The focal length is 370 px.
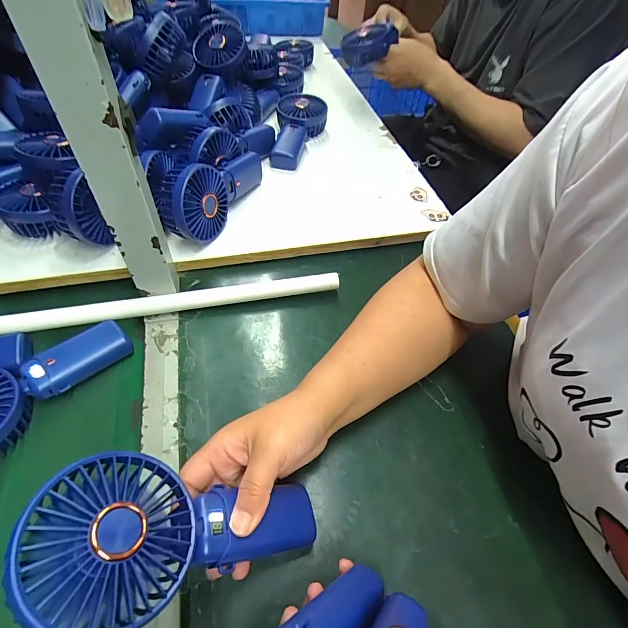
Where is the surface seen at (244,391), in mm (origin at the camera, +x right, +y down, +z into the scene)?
(-69, 77, 364)

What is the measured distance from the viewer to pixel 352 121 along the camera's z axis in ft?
2.277

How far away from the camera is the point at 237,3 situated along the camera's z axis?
0.856 metres

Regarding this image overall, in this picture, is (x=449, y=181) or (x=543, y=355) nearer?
(x=543, y=355)

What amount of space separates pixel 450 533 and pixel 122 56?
0.696 metres

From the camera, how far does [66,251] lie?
433 millimetres

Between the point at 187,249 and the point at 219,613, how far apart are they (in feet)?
1.192

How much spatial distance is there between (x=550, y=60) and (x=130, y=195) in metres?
0.717

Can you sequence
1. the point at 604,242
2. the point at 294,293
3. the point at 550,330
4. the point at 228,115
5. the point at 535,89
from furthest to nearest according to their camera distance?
the point at 535,89, the point at 228,115, the point at 294,293, the point at 550,330, the point at 604,242

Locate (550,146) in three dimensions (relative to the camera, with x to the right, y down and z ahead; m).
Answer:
(0.147, -0.104, 0.228)

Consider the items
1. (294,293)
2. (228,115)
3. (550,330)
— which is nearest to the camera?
(550,330)

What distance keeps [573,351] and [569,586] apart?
0.202 meters

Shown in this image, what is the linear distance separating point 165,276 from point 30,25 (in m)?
0.220

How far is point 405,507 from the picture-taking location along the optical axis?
1.034ft

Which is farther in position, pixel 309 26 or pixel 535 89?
pixel 309 26

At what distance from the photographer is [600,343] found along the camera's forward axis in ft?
0.705

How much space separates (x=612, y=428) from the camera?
0.211 m

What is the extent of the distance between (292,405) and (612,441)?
0.202 metres

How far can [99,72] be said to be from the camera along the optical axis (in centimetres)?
23.8

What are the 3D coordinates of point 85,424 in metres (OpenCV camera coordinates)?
(-0.218, 0.106, 0.348)

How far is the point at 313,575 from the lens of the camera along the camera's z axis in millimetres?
280

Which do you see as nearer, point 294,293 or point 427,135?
point 294,293

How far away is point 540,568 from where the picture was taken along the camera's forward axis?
293mm
